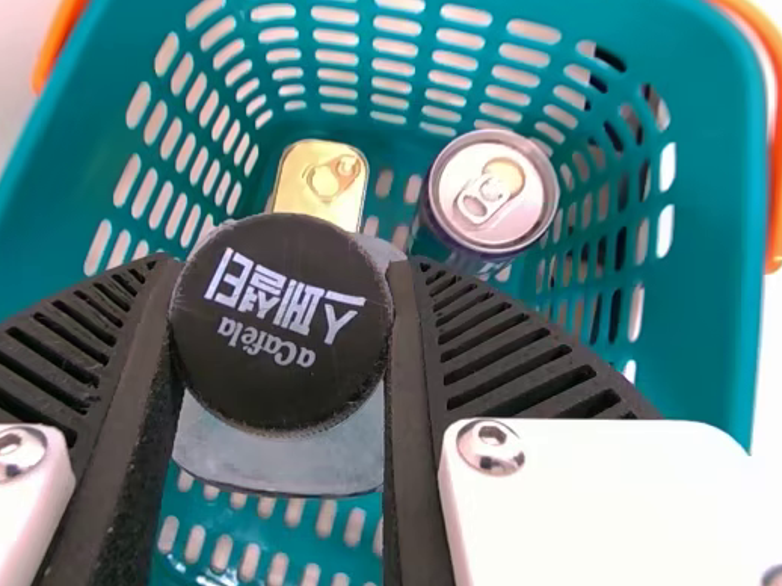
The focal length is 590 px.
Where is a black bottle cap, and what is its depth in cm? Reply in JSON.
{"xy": [283, 370], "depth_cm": 9.9}
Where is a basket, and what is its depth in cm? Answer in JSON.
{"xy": [14, 249], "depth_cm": 21.1}
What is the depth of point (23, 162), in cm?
20.8
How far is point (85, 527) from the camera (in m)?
0.06
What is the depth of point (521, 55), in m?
0.30
